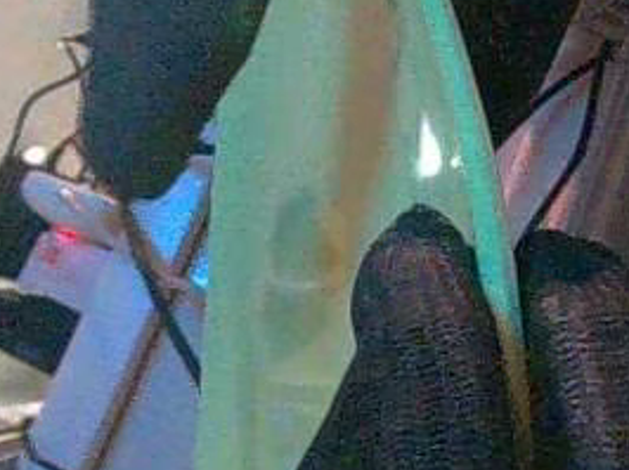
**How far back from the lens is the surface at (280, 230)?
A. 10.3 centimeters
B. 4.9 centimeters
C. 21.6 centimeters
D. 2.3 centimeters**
C

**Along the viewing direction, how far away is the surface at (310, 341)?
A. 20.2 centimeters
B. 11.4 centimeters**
A

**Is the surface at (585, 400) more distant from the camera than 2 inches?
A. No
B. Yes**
B

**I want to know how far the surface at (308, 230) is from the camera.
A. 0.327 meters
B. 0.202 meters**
B

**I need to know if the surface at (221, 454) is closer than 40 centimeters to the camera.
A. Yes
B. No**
A

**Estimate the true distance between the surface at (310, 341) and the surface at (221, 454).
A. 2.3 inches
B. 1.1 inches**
A

